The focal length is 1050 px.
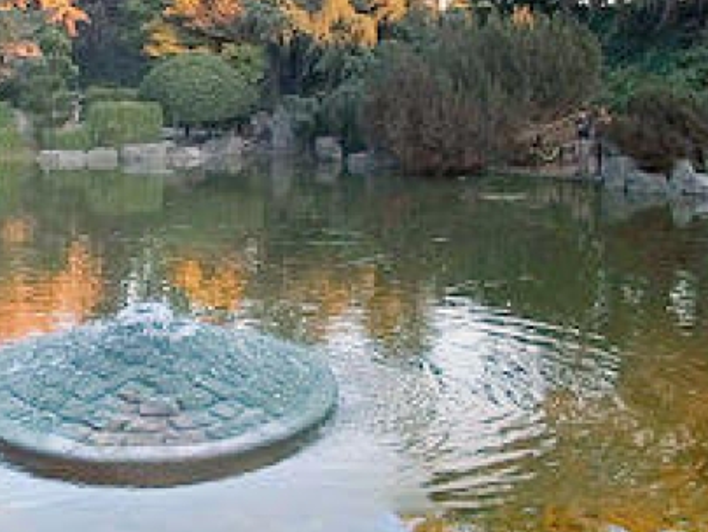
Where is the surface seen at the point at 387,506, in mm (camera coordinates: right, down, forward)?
(122, 1097, 4955)

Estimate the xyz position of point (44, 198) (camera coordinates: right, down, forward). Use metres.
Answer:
(-5.01, -1.09, 16.31)

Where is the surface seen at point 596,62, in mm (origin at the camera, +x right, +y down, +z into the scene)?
(4149, -3633, 19505)

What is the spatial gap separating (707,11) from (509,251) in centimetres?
1501

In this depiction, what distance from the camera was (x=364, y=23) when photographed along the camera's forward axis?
2631 centimetres

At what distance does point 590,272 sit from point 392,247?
2258 mm

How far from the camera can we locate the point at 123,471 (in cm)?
516

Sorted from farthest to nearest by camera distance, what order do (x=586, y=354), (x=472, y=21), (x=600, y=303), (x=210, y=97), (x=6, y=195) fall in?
(x=210, y=97), (x=472, y=21), (x=6, y=195), (x=600, y=303), (x=586, y=354)

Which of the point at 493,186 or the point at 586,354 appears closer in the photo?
the point at 586,354

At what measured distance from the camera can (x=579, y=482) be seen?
538 centimetres

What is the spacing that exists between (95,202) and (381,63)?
7.55 m

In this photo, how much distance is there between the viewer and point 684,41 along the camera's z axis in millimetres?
24761

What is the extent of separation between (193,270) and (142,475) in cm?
546

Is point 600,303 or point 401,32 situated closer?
point 600,303

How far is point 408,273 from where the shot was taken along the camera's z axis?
10.5 meters

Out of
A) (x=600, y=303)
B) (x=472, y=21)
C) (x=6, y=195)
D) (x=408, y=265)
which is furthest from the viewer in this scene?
(x=472, y=21)

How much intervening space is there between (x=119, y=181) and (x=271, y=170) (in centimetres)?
334

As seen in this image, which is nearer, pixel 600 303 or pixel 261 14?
pixel 600 303

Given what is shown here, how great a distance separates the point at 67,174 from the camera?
20.4 meters

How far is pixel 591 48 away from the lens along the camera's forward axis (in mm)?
19610

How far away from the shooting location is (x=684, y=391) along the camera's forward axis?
6.88m

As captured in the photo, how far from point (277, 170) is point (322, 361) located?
1446 centimetres

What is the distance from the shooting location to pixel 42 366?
6.14 metres
